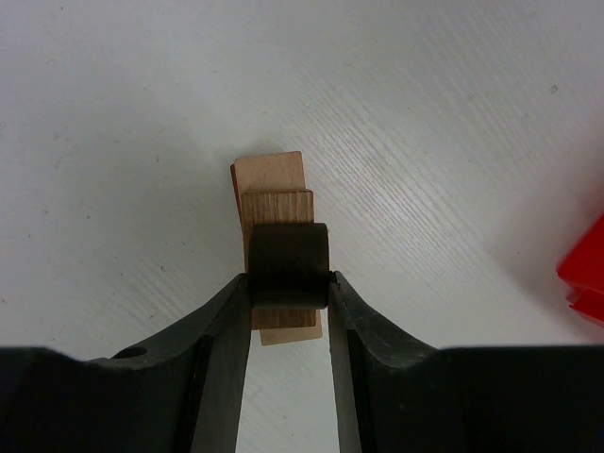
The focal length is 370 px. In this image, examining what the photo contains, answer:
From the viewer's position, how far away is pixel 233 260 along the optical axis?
0.20 meters

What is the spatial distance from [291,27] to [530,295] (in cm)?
19.8

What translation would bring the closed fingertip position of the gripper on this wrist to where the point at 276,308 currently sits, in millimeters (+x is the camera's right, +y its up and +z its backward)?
(-6, -12, 0)

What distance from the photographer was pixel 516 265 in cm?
21.2

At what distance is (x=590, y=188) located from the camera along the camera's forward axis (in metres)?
0.21

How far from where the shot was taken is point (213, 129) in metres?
0.19

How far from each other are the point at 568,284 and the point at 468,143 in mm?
102

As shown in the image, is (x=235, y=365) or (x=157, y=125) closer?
(x=235, y=365)

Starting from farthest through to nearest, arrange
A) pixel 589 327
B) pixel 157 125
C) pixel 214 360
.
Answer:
pixel 589 327 > pixel 157 125 > pixel 214 360

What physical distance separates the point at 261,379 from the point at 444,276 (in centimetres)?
11.8

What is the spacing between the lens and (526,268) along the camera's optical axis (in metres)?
0.21

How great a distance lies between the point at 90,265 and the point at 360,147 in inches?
6.06

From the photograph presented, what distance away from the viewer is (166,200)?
191 mm

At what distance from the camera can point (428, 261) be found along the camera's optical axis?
0.21m

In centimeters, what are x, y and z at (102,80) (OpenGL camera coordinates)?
(-9.8, 7.2, -17.9)

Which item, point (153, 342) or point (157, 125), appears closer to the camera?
point (153, 342)

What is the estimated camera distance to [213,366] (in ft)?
0.23

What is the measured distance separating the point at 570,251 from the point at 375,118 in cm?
13.8

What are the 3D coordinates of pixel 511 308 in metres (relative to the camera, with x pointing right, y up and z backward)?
(0.121, -0.046, -0.216)

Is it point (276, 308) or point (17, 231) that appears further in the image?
point (17, 231)

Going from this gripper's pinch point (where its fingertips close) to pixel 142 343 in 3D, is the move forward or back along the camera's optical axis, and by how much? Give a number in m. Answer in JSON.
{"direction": "back", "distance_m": 0.070}

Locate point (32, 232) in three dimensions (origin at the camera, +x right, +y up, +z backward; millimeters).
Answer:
(-138, -2, -188)

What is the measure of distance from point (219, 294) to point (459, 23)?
17.8cm

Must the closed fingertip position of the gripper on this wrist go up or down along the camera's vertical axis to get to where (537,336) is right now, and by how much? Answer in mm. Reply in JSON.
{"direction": "down", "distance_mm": 45}

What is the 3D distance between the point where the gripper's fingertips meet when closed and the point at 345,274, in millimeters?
63

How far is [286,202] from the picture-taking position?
5.97 inches

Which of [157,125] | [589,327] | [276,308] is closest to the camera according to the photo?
[276,308]
